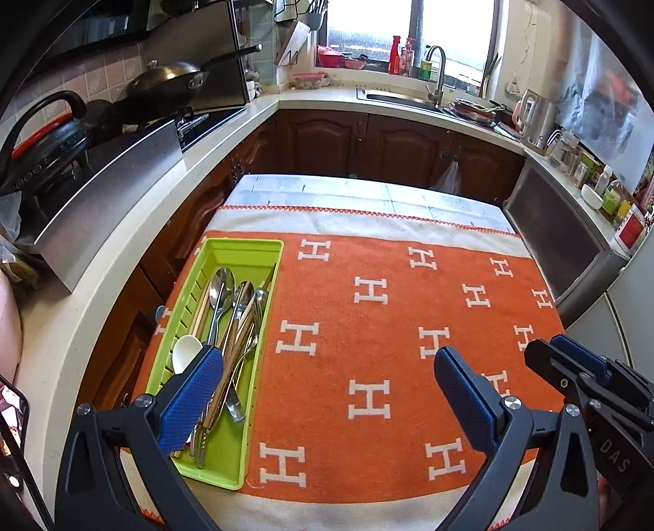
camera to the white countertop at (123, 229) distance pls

0.272 metres

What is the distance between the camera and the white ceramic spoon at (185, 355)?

0.246 metres

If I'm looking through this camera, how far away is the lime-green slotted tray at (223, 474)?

0.183 metres

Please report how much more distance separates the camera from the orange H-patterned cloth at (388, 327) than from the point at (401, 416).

0.072 metres

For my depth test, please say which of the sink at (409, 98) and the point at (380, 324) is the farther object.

the sink at (409, 98)

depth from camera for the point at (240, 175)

0.643 metres

